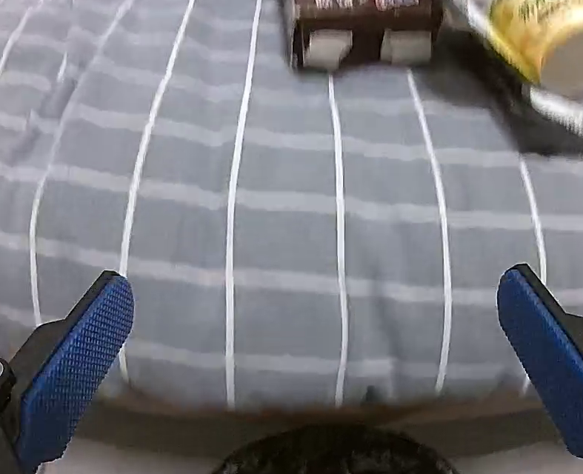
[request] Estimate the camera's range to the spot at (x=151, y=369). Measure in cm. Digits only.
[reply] 19.2
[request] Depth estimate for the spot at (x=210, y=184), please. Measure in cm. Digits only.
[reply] 20.7
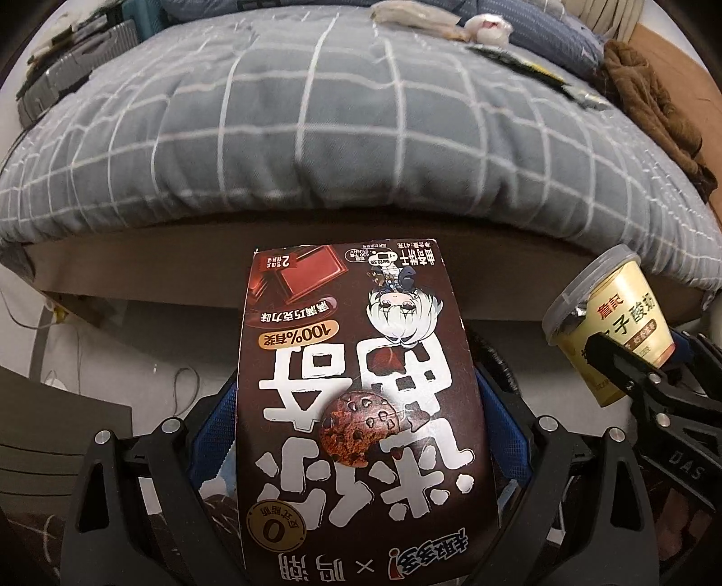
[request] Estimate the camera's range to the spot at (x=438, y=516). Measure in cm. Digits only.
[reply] 6.5
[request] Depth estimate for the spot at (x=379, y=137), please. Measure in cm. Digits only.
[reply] 12.0
